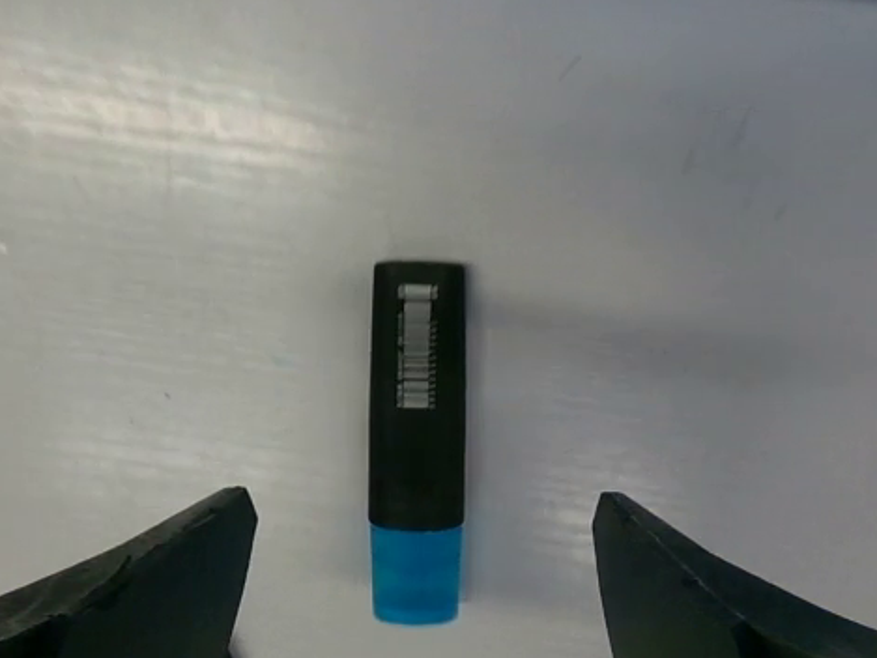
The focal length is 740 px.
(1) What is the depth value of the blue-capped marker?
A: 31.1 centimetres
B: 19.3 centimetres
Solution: B
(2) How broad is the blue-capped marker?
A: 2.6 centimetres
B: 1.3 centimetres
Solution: A
